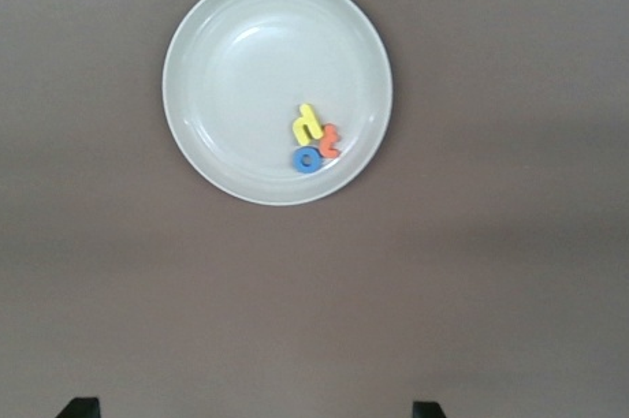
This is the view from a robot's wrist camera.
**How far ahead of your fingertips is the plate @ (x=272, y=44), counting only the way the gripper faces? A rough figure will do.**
0.32 meters

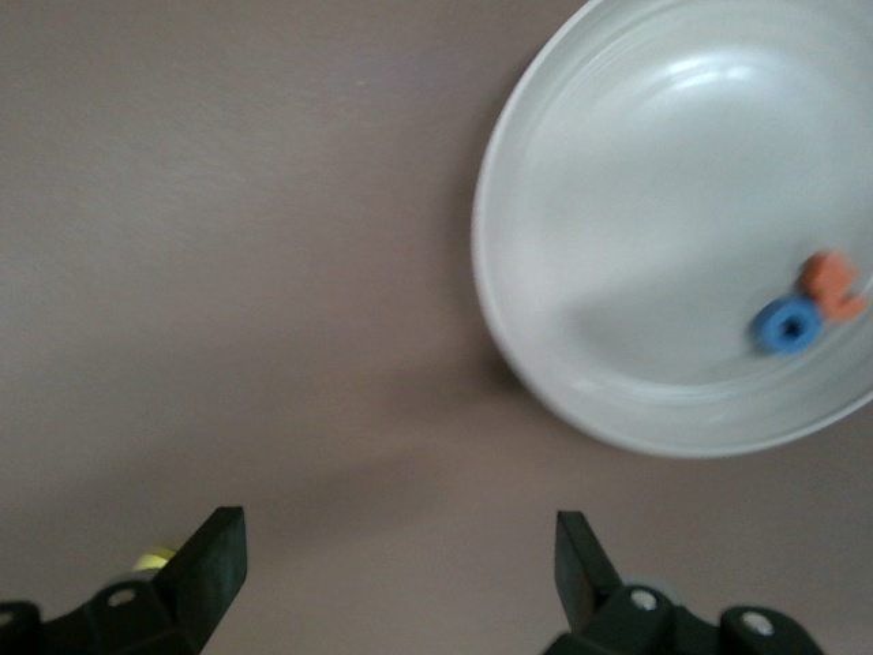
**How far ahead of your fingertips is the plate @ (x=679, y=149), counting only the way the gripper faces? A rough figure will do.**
0.06 meters

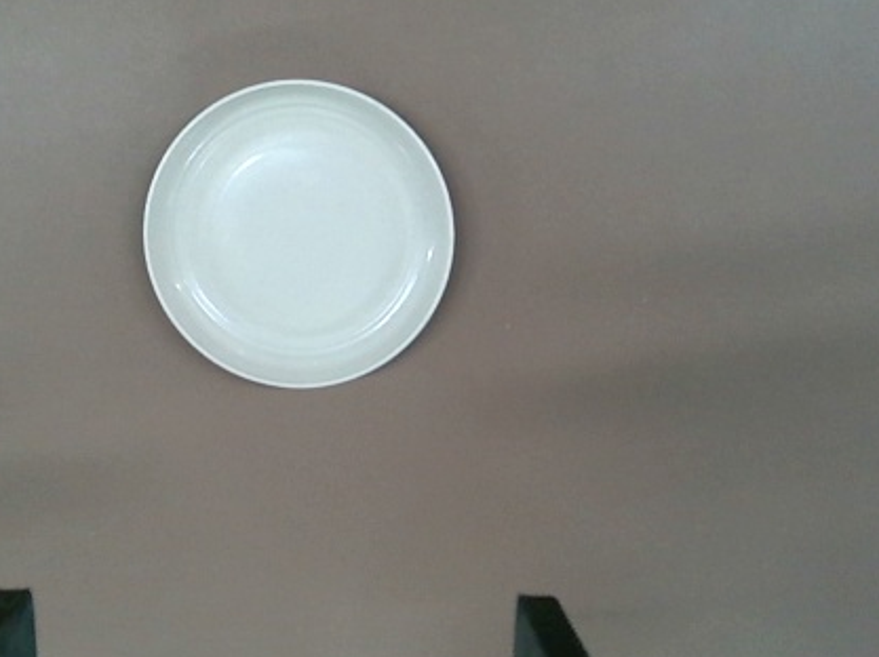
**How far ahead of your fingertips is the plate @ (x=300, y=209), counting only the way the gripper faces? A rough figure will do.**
0.38 meters

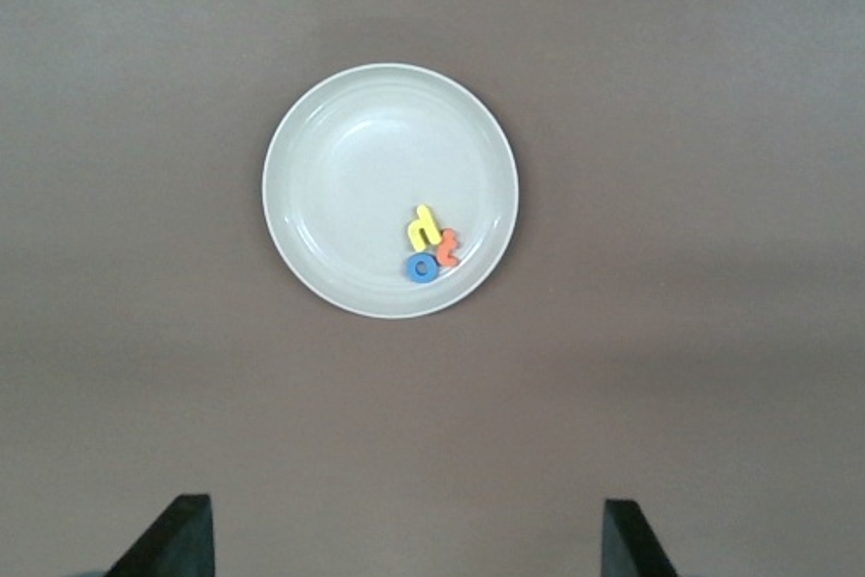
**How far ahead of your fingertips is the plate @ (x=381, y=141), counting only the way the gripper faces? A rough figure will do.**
0.38 meters

